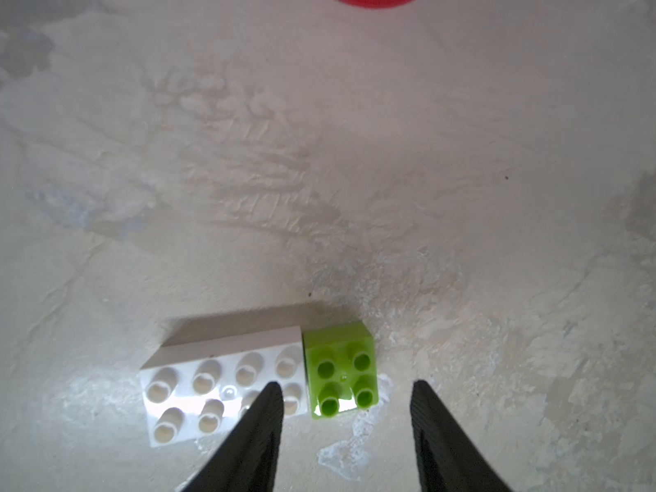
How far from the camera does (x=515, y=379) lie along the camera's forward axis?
169 mm

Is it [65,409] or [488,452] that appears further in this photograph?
[488,452]

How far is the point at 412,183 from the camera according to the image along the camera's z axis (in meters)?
0.146

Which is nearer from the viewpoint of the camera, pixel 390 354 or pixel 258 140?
pixel 258 140

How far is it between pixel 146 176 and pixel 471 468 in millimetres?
150

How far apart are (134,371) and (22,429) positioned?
0.160ft

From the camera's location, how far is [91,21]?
11.9cm

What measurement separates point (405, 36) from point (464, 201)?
0.285 ft

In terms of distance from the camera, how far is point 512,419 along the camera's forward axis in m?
0.172

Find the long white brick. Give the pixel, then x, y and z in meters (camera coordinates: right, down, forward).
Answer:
(213,383), at (-0.046, 0.053, 0.117)

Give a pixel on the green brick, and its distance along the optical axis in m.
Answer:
(339, 354), 0.125 m

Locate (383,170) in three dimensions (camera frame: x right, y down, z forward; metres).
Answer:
(0.030, -0.037, 0.142)

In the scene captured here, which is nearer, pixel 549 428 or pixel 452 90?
pixel 452 90

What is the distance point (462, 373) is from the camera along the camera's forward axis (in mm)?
163

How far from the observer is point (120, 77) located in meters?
0.122

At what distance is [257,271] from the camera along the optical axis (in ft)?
0.448

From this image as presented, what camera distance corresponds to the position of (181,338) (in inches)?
5.30

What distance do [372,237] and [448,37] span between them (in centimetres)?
10.7

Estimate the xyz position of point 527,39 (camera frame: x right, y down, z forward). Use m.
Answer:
(0.114, -0.110, 0.149)
